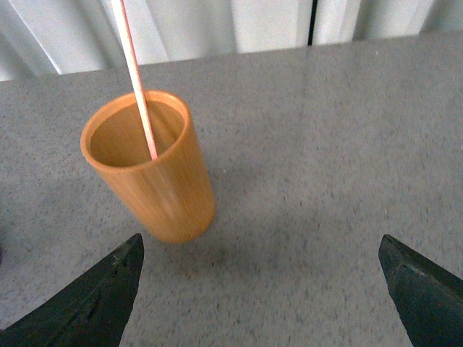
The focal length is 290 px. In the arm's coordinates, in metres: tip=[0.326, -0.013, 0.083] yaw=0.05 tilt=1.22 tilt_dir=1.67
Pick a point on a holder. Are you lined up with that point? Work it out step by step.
Holder: pixel (150, 170)
Where the gripper would land if lowered straight down: (266, 340)
Gap right in the picture ≈ -0.067 m
Gap up in the picture ≈ 0.076 m
Picture right, in the arm's axes = (cos(yaw), sin(yaw)) = (cos(0.05), sin(0.05)) = (0.999, 0.050)
Picture up, in the arm's axes = (-sin(yaw), cos(yaw)) = (-0.050, 0.999)
Move = gap right × picture right + gap up × picture up = -0.067 × (0.999, 0.050) + 0.076 × (-0.050, 0.999) = (-0.071, 0.073) m
New position = tip + move = (0.326, -0.013) + (-0.071, 0.073) = (0.255, 0.060) m
Length of the move = √((-0.071)² + 0.073²) = 0.102 m
Lined up (within 0.02 m)? 0.102 ≥ 0.02, so no
